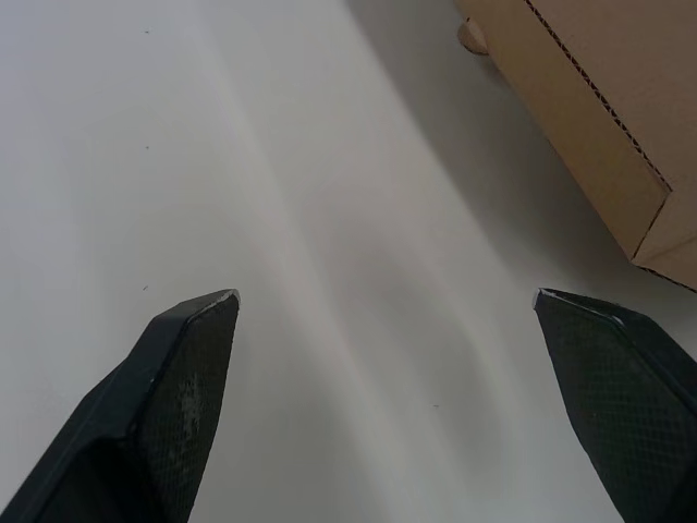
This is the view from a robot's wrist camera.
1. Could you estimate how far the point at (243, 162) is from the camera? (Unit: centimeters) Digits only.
15.6
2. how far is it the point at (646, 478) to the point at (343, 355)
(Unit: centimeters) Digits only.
8.1
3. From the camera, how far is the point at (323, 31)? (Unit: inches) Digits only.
7.1
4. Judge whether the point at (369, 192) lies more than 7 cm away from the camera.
Yes
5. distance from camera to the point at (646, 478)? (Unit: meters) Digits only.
0.064
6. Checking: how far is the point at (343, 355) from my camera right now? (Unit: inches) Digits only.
5.1
